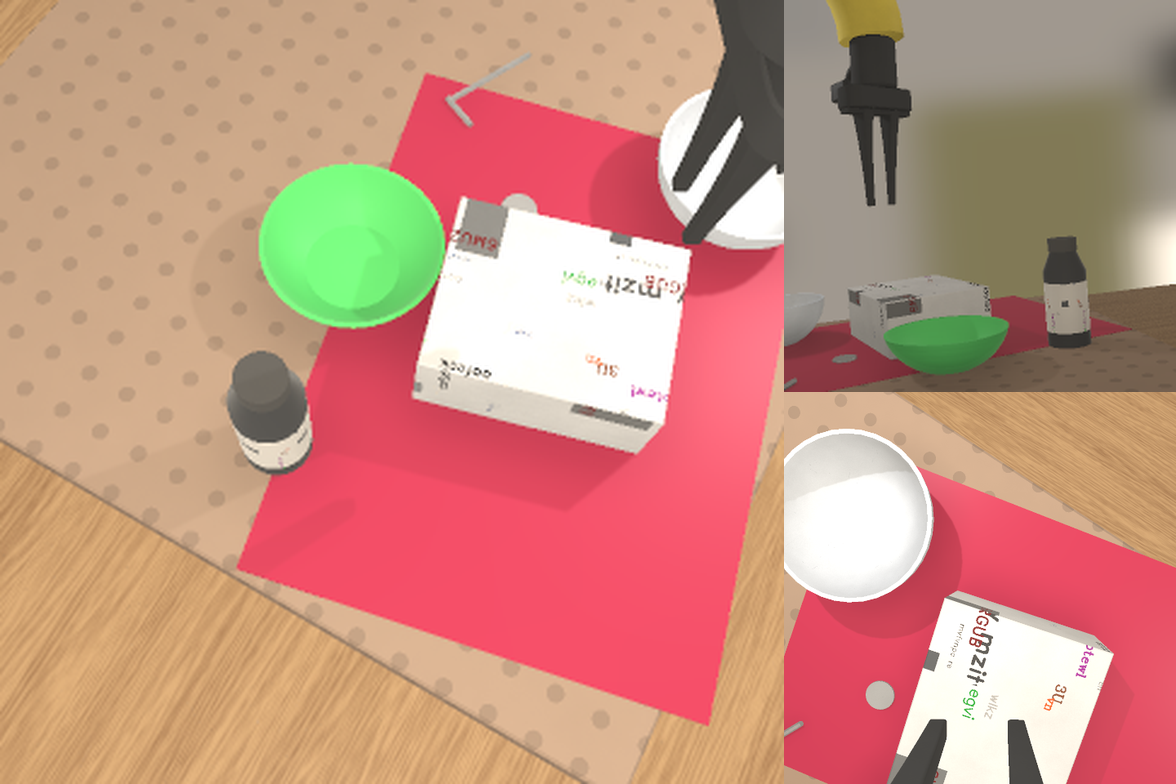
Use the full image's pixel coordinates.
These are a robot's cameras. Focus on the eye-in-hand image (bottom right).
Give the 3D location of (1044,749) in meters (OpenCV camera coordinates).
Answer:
(0.045, 0.111, 0.239)

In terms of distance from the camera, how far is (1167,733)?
289mm

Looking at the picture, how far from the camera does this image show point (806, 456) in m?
0.256

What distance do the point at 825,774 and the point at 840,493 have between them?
24.8 centimetres

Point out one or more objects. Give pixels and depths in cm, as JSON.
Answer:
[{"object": "coin", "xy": [880, 695], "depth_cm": 30.7}, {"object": "box", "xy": [1000, 684], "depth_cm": 23.8}, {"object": "bowl", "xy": [848, 515], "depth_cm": 29.4}]

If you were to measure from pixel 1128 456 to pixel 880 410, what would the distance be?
1003 mm

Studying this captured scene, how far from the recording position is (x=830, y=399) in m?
0.292

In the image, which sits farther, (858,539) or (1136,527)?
(1136,527)

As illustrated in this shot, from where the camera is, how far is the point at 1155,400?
1066mm

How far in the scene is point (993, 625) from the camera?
23.5 cm

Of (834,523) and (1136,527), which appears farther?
(1136,527)

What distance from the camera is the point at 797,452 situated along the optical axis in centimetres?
24.8

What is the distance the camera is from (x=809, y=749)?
319mm

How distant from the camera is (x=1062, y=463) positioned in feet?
3.631

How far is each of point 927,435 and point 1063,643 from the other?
197mm

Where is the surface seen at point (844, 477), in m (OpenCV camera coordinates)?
(-0.108, -0.089, 0.284)

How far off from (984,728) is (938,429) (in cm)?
23.2
